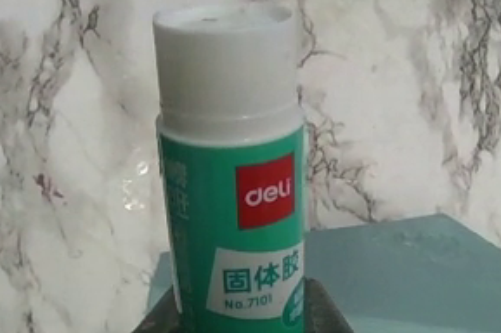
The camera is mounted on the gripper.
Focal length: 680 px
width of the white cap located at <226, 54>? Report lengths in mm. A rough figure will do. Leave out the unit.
16
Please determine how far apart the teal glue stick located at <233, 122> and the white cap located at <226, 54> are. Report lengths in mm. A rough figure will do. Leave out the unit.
8
